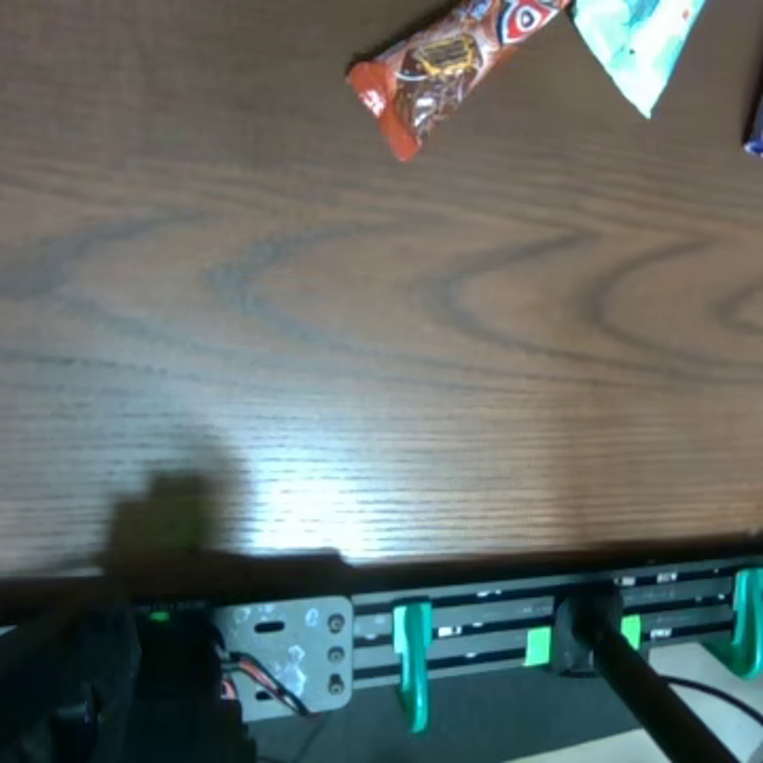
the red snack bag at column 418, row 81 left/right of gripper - Left
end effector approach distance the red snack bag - 0.311m
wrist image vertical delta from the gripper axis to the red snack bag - 0.056m up
